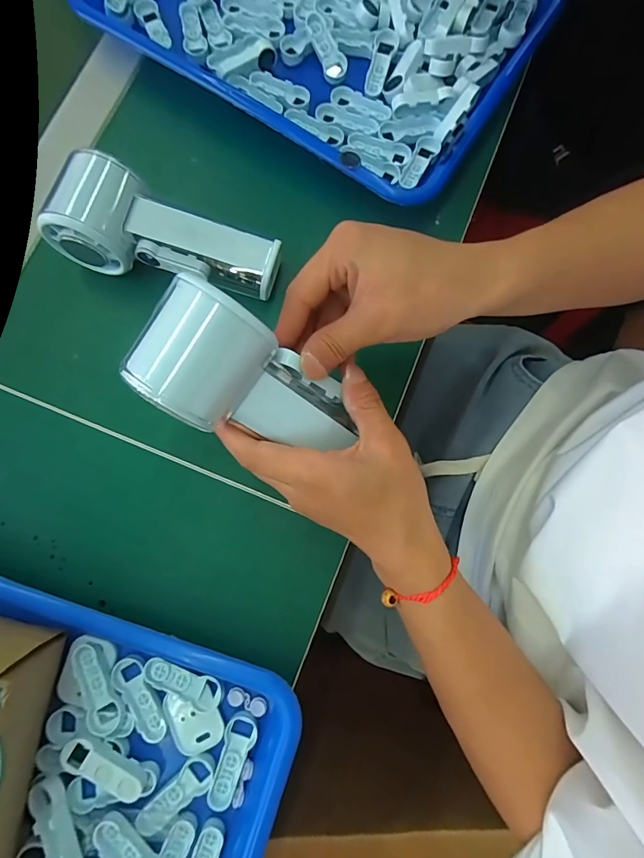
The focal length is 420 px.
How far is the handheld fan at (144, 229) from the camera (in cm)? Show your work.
Edges: (51, 188), (268, 298)
True size ~ 16.7 cm
Size in pixels = sqrt((268 - 51)**2 + (298 - 188)**2) = 243 px
Distance from the camera = focal length * true size / size in pixels = 420 * 16.7 / 243 = 28.9 cm
